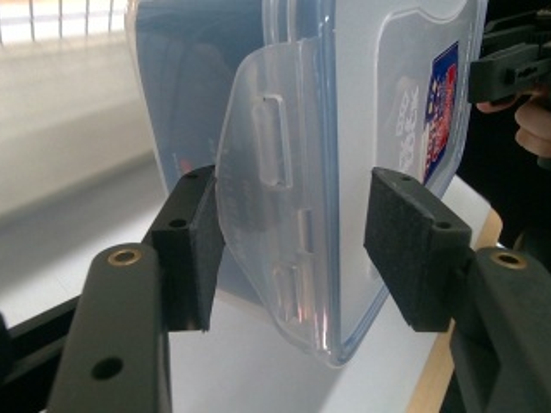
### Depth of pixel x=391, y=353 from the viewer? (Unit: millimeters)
289 millimeters

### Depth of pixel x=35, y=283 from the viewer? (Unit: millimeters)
214 millimeters

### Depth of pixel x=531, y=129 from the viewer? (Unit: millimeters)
276 millimeters

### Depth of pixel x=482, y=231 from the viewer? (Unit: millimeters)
477 millimeters

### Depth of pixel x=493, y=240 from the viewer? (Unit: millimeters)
478 millimeters

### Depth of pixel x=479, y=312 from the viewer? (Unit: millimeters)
69 millimeters

